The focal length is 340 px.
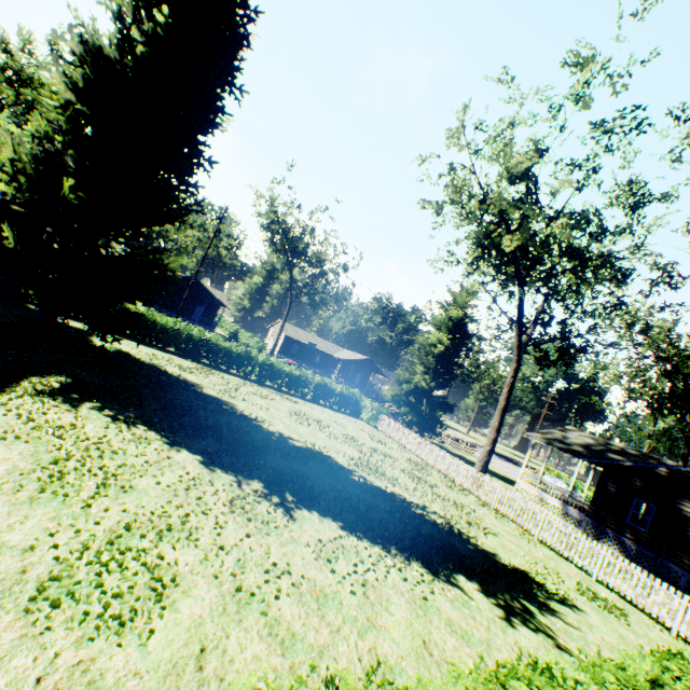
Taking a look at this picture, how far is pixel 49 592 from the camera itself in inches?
168

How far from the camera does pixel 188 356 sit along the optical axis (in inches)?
957

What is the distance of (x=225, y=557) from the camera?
20.1 feet

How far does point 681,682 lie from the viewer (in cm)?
500

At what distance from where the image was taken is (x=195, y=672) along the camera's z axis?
4070 millimetres

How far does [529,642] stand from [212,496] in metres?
7.79

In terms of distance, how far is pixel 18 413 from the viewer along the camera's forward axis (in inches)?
309

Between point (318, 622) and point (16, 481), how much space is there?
18.3 ft

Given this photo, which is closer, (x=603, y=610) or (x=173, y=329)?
(x=603, y=610)

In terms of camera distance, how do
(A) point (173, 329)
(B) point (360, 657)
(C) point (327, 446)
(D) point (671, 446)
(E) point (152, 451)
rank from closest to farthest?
(B) point (360, 657) < (E) point (152, 451) < (C) point (327, 446) < (A) point (173, 329) < (D) point (671, 446)

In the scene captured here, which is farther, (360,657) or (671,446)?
(671,446)

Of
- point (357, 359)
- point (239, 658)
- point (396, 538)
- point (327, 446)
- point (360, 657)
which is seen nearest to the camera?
point (239, 658)

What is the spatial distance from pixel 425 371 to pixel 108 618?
104 feet

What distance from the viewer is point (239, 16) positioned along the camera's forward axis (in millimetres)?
14898

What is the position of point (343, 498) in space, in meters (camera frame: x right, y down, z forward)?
(-0.05, 4.96, 11.15)

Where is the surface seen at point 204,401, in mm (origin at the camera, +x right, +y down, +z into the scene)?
(-6235, 2508, 15289)

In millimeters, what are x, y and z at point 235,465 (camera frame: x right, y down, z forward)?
(-3226, 3544, 10172)

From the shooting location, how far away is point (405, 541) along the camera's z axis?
9.97m

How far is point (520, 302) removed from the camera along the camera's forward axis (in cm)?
2155

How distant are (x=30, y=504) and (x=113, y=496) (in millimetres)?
1249

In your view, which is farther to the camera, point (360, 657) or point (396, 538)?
point (396, 538)

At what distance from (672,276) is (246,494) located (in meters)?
19.7

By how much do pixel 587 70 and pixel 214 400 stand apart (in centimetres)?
2094
